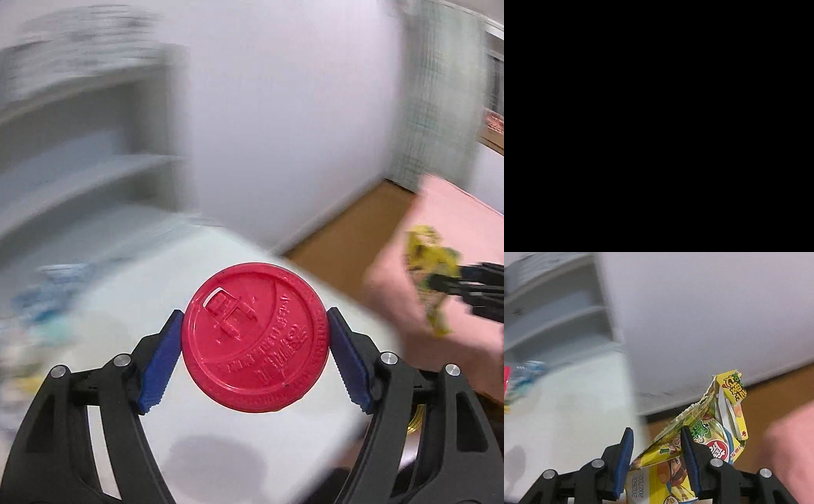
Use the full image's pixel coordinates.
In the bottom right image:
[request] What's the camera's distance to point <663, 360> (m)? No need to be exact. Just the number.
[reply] 0.77
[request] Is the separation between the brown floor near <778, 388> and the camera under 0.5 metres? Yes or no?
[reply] No.
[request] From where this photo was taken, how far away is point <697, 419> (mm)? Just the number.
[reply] 124
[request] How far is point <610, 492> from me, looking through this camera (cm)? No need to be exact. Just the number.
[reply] 6
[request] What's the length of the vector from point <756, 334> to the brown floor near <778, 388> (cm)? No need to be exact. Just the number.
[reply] 58
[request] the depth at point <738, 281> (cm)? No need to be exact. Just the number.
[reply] 61
